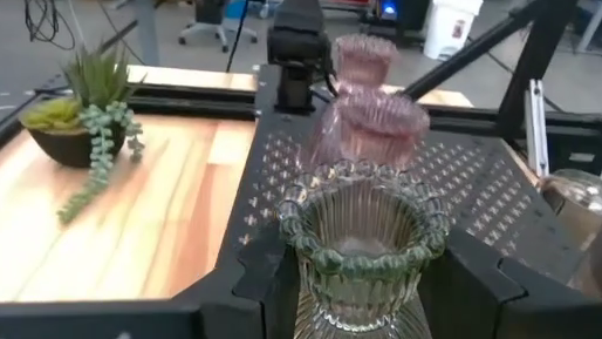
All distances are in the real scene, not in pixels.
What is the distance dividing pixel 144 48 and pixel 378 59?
6.909ft

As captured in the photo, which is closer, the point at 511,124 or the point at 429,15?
the point at 511,124

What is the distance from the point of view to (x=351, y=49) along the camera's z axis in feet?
0.759

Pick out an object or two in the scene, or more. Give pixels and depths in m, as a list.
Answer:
- pink holders (371, 124): 0.152 m
- small plant (77, 124): 0.426 m
- ribbed olive-green holder (357, 265): 0.077 m

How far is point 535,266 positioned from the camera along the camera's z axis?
0.211 meters

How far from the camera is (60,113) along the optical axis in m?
0.427

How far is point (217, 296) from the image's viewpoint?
0.061 m

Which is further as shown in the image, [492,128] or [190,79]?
[190,79]

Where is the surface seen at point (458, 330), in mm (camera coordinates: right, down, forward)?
(31, 32, 73)

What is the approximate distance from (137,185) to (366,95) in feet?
1.163

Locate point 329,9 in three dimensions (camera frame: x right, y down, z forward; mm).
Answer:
(317, -1736, 4083)

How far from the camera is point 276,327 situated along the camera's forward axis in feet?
0.229

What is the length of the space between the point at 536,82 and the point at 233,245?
568 millimetres

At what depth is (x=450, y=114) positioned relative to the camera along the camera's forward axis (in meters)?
0.646

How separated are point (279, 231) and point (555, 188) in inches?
14.83

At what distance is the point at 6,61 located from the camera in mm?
2645

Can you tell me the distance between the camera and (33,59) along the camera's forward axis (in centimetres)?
272.9

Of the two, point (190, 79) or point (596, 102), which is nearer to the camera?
point (190, 79)
